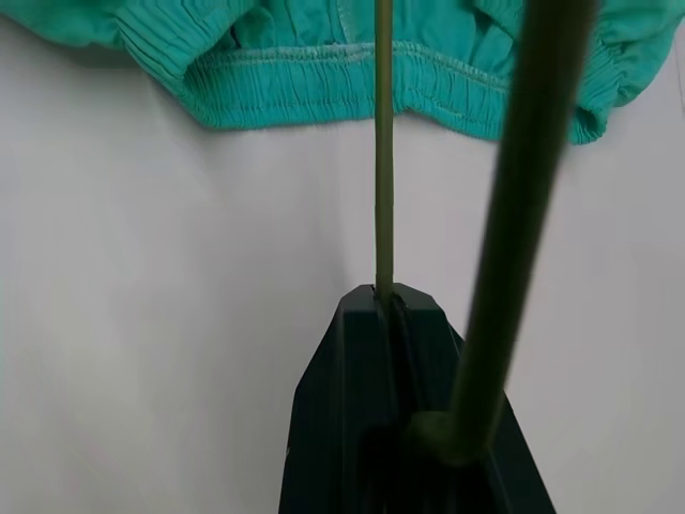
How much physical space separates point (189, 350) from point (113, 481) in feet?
0.178

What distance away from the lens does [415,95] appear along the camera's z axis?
183 mm

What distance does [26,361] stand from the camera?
143 millimetres

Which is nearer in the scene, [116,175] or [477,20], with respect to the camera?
[116,175]

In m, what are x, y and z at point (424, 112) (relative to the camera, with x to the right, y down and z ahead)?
(0.039, -0.064, 0.187)

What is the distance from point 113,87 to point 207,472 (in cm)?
14.5

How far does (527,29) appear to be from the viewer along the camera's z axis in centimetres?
3.9

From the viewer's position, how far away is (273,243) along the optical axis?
0.553 ft

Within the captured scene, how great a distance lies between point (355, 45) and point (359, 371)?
15.1 centimetres

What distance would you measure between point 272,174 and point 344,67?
5.3cm

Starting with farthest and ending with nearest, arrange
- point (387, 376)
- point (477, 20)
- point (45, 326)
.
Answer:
1. point (477, 20)
2. point (45, 326)
3. point (387, 376)

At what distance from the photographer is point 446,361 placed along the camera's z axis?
0.064 metres

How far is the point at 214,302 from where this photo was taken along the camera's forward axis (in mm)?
162

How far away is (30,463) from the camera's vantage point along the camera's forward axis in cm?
14.5

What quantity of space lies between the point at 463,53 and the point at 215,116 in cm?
12.0

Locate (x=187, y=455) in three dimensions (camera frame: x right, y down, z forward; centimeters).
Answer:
(-5.7, 7.6, 16.1)

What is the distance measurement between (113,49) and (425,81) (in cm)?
12.3

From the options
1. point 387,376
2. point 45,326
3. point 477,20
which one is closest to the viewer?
point 387,376

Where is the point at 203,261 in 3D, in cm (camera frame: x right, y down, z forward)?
(-5.0, 0.2, 15.9)

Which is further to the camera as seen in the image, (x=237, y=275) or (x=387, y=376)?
(x=237, y=275)

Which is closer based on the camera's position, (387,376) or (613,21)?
(387,376)

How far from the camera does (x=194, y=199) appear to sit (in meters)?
0.156

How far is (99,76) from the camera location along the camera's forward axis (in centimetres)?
14.0
